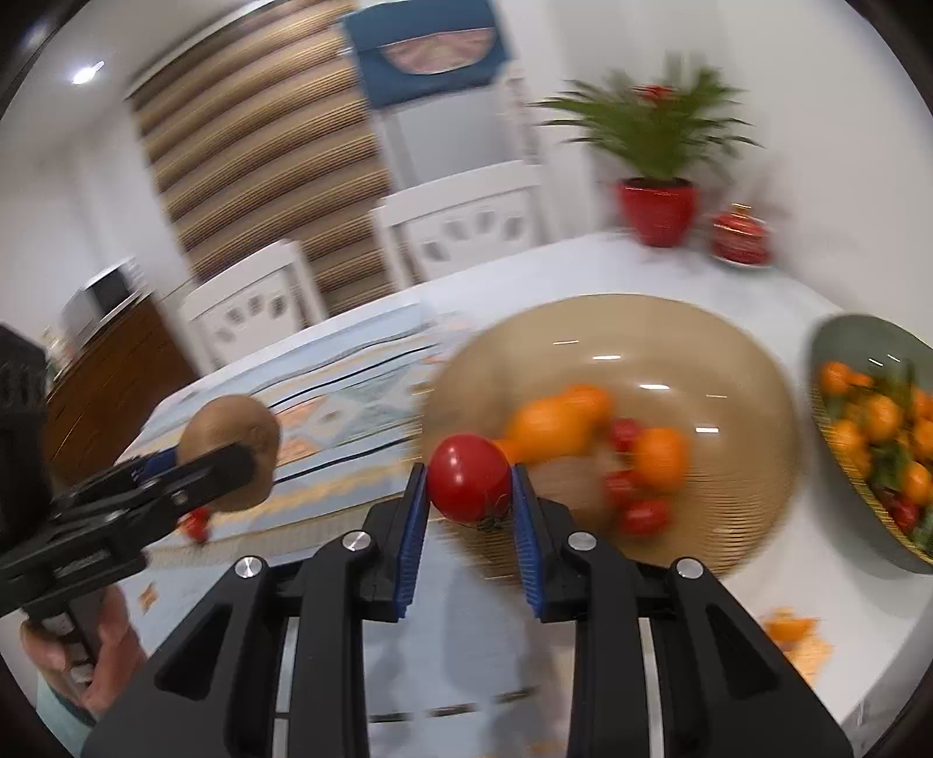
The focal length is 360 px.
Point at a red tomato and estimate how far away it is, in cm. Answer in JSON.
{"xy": [470, 476], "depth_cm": 10.8}
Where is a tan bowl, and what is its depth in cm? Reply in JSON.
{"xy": [671, 333], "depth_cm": 27.8}
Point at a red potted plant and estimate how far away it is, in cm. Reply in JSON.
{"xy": [656, 204], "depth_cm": 46.9}
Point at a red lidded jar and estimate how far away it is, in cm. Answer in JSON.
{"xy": [741, 239], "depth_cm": 38.2}
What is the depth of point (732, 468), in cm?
19.9
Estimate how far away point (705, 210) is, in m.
0.527
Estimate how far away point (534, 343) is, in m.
0.320
